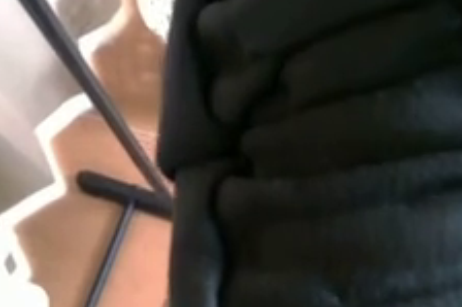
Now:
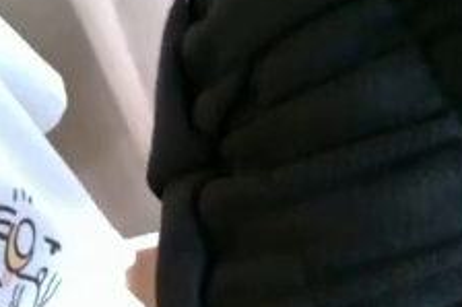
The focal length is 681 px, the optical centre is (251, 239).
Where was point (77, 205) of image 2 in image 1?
out of view
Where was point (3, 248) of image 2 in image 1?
out of view
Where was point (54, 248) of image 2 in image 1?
out of view
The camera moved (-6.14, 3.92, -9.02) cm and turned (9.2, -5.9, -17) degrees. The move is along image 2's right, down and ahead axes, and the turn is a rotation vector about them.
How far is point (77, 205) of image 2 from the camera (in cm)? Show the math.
Same point in image 1: out of view, so can't triangulate
Depth by eye ~ 82.0 cm
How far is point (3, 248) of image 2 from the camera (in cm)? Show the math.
Same point in image 1: out of view, so can't triangulate
Depth by eye ~ 62.5 cm
